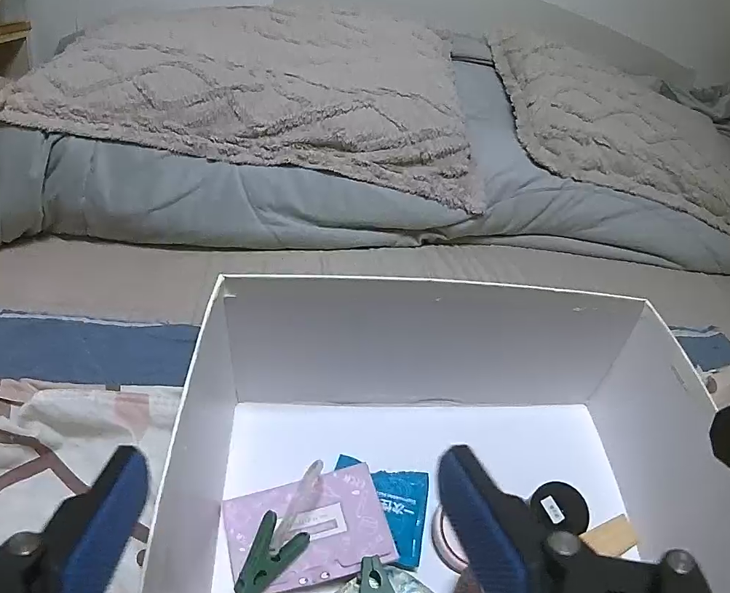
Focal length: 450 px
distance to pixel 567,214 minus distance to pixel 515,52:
-12 cm
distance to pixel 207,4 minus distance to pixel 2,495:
53 cm
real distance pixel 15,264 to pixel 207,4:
66 cm
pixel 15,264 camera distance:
43 cm
